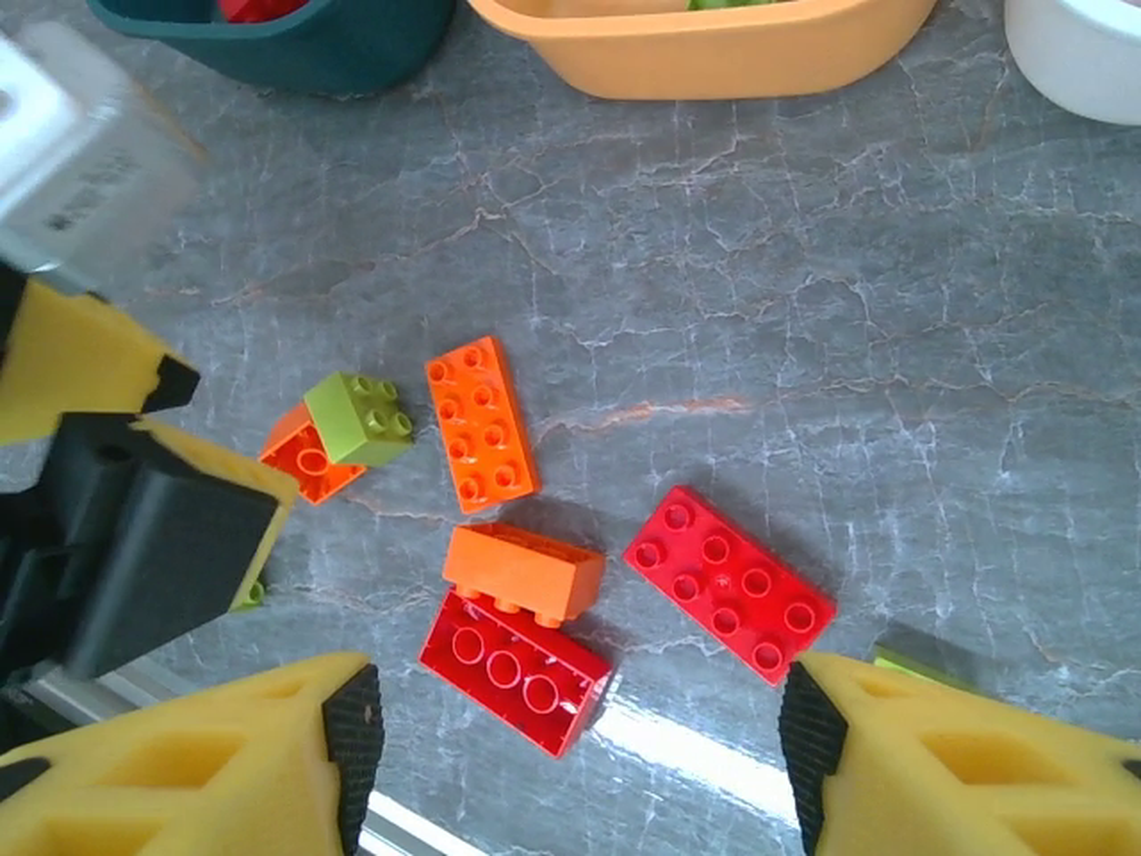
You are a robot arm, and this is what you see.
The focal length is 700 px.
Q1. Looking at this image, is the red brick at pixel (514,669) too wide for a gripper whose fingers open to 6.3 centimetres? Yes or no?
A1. no

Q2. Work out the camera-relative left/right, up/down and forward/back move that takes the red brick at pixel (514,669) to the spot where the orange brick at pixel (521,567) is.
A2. 0.4 centimetres right, 3.9 centimetres up and 1.2 centimetres back

